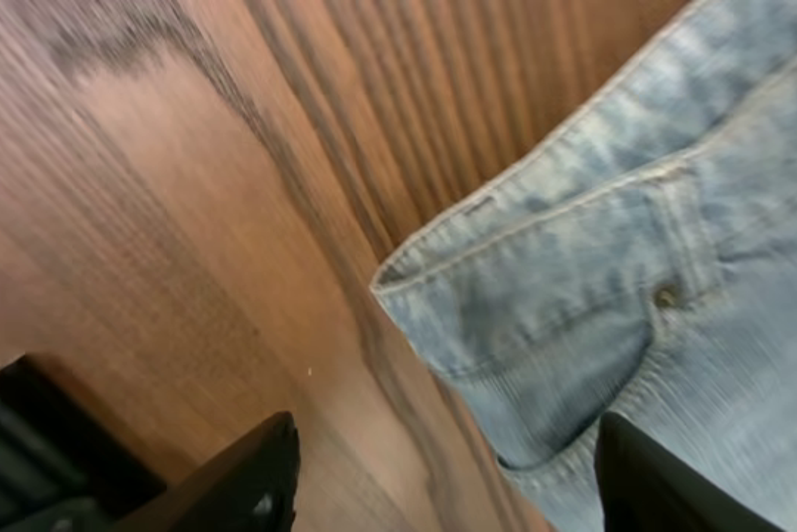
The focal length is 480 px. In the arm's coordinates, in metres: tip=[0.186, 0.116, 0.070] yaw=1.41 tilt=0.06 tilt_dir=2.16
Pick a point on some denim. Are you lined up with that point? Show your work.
Denim: at (720, 185)
Going straight down, the gripper lands at: (439, 278)
Error right in the picture ≈ 0.095 m
Error up in the picture ≈ 0.031 m
Picture right, in the arm's axes = (cos(yaw), sin(yaw)) = (cos(1.41), sin(1.41)) = (0.160, 0.987)
Picture up, in the arm's axes = (-sin(yaw), cos(yaw)) = (-0.987, 0.160)
Move = error right × picture right + error up × picture up = 0.095 × (0.160, 0.987) + 0.031 × (-0.987, 0.160) = (-0.015, 0.099) m
New position = tip + move = (0.186, 0.116) + (-0.015, 0.099) = (0.171, 0.215) m
Length of the move = √((-0.015)² + 0.099²) = 0.100 m
Lined up (within 0.02 m)? 0.100 ≥ 0.02, so no
